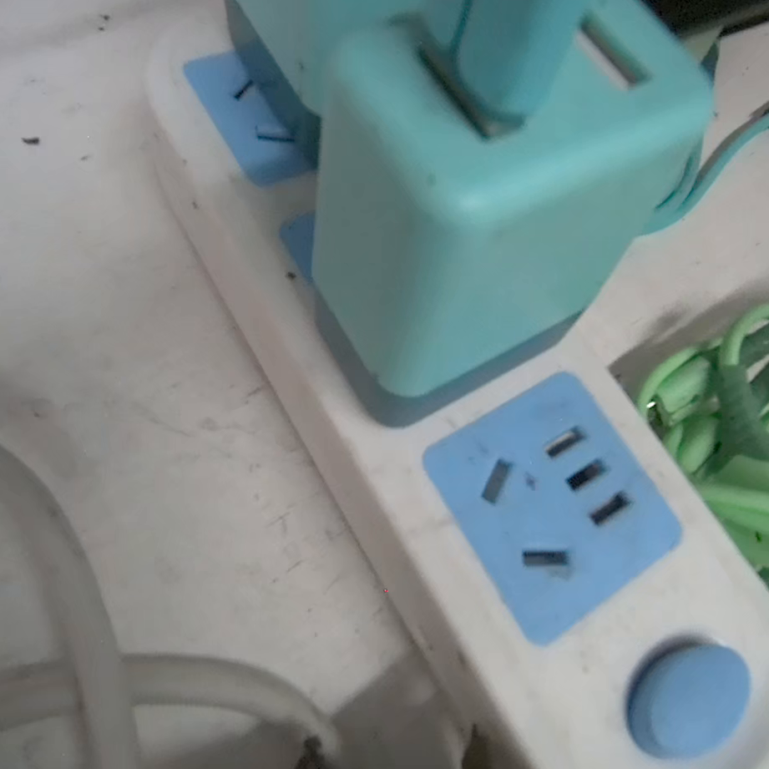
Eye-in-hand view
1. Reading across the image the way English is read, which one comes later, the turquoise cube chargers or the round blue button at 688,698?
The round blue button.
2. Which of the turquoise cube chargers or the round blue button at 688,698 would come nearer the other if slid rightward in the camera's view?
The turquoise cube chargers.
